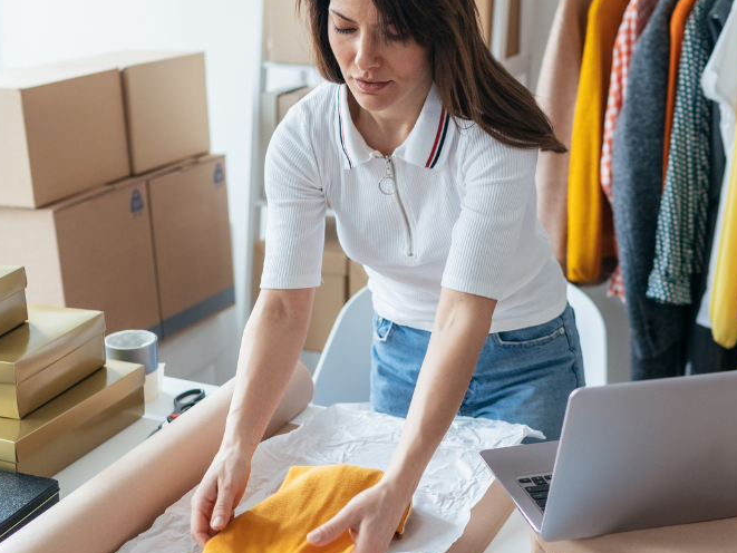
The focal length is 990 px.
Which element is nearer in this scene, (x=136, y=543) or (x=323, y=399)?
(x=136, y=543)

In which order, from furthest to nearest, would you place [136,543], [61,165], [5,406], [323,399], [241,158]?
[241,158] → [61,165] → [323,399] → [5,406] → [136,543]

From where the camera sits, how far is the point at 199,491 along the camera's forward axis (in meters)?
0.99

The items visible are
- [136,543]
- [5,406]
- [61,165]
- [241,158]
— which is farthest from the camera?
[241,158]

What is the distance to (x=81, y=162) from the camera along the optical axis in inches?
81.2

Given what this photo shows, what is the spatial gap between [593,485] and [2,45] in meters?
2.88

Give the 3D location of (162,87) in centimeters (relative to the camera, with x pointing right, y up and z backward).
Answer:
(-48, 44, -226)

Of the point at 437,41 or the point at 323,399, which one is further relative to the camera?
the point at 323,399

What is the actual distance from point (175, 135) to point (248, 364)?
1.31 metres

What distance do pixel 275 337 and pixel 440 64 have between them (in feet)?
1.22

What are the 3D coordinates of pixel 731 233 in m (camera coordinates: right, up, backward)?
(0.73, 0.09, -2.05)

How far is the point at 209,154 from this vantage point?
2.51m

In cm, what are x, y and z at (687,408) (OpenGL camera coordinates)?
(26, -11, -85)

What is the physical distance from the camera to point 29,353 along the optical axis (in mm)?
1225

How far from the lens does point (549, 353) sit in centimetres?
136

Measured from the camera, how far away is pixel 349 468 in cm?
101

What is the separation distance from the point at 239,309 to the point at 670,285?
3.95 ft

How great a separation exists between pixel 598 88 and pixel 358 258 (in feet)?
3.60

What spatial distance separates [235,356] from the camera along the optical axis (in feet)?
9.07

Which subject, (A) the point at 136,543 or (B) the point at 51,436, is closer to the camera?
(A) the point at 136,543

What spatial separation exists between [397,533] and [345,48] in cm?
51

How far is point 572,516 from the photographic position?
35.3 inches

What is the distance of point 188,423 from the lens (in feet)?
3.79
